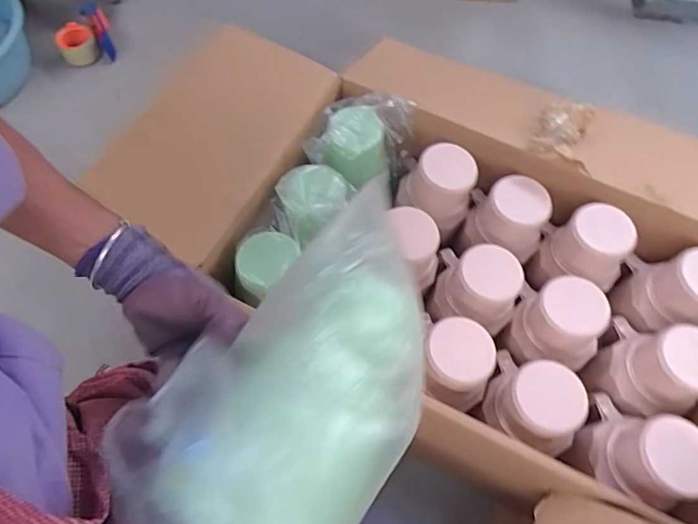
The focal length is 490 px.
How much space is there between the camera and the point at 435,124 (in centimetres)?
81.8

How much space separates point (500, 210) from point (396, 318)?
46.9 centimetres

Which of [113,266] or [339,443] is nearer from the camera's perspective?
[339,443]

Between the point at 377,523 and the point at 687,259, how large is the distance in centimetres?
63.6

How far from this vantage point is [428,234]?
0.72 metres

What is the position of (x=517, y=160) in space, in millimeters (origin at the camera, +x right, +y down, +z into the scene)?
(272, -164, 794)

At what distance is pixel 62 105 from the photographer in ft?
3.88

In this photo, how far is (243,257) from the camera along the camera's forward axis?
68.6cm

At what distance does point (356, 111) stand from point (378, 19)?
737 millimetres

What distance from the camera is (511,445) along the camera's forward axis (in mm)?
582

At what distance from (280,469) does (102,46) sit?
1248 millimetres

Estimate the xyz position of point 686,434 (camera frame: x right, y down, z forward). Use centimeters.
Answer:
(40.6, 20.8, 59.0)

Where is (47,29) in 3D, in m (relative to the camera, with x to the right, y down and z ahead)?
(-0.773, -0.597, 1.260)

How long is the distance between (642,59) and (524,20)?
1.048 feet

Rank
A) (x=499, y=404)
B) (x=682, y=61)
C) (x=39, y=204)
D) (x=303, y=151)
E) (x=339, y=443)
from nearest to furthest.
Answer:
(x=339, y=443)
(x=39, y=204)
(x=499, y=404)
(x=303, y=151)
(x=682, y=61)

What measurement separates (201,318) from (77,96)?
1.06m

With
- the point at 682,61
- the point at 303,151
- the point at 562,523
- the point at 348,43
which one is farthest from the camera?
the point at 348,43

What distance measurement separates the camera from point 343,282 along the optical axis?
0.34 metres

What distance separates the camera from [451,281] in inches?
29.12

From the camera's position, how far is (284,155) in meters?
0.78

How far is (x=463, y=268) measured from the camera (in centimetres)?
72.0

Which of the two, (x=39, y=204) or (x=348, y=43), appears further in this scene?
(x=348, y=43)

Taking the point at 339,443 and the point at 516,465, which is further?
the point at 516,465
